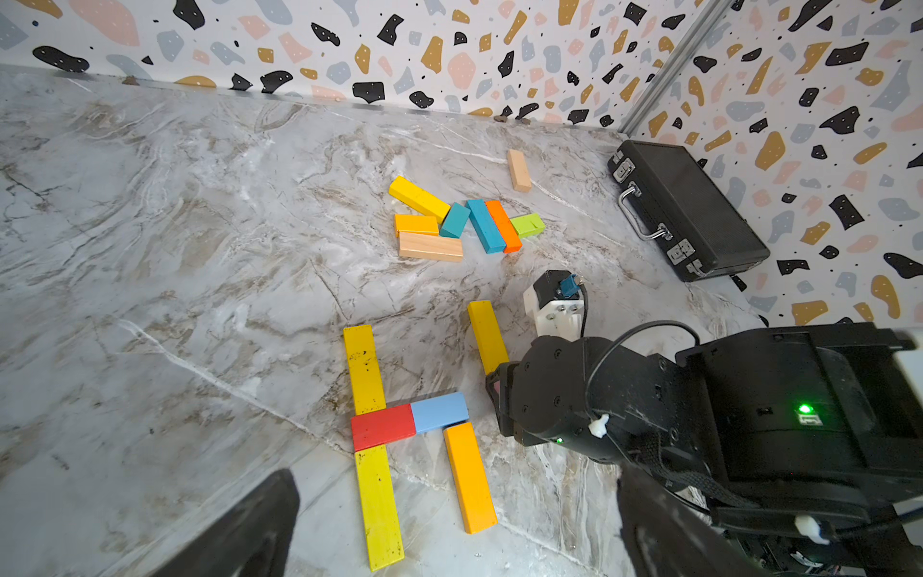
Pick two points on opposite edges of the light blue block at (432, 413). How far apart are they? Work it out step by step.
Real size ~ 5.8 cm
Endpoints: (413, 418), (466, 405)
Size in the image = sqrt((466 - 413)**2 + (418 - 405)**2) = 55 px
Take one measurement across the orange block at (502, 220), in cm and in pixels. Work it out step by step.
Real size ~ 9.0 cm
Endpoints: (494, 200), (514, 251)
Size in the image = sqrt((514 - 494)**2 + (251 - 200)**2) = 55 px
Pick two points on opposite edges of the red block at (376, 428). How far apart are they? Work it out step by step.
Real size ~ 5.9 cm
Endpoints: (353, 434), (413, 419)
Size in the image = sqrt((413 - 353)**2 + (434 - 419)**2) = 62 px
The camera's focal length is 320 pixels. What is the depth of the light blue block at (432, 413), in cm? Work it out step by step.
Distance = focal length * real size / size in the image = 320 * 5.8 / 55 = 33.7 cm
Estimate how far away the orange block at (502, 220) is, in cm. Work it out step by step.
Distance = focal length * real size / size in the image = 320 * 9.0 / 55 = 52.4 cm
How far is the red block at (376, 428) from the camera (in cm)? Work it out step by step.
Distance = focal length * real size / size in the image = 320 * 5.9 / 62 = 30.5 cm
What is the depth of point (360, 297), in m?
0.390
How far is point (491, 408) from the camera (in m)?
0.375
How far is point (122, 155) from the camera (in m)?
0.385
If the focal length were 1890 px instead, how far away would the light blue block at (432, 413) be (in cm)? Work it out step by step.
Distance = focal length * real size / size in the image = 1890 * 5.8 / 55 = 199.3 cm
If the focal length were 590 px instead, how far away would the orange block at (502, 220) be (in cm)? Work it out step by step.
Distance = focal length * real size / size in the image = 590 * 9.0 / 55 = 96.5 cm
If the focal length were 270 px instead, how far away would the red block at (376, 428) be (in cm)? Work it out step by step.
Distance = focal length * real size / size in the image = 270 * 5.9 / 62 = 25.7 cm
